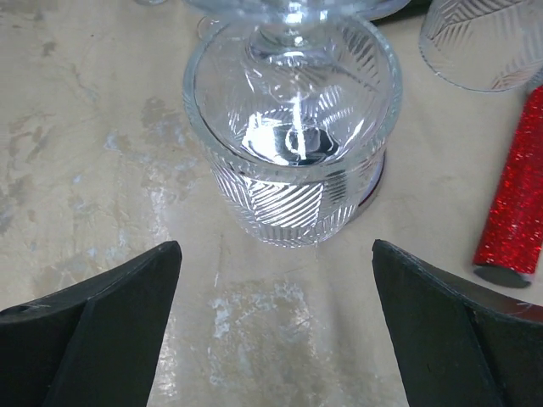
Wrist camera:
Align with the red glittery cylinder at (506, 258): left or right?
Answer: Going by the photo, right.
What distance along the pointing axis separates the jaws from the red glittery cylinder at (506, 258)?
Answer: Something like 4 cm.
